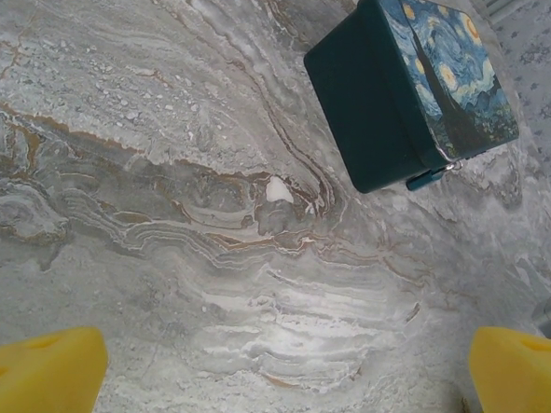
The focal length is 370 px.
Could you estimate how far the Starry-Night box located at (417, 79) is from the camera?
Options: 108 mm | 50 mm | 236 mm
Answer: 236 mm
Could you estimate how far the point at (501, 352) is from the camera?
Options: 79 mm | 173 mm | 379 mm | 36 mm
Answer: 79 mm
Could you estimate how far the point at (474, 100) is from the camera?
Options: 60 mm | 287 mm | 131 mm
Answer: 287 mm
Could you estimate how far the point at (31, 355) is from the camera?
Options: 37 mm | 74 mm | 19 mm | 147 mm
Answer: 74 mm
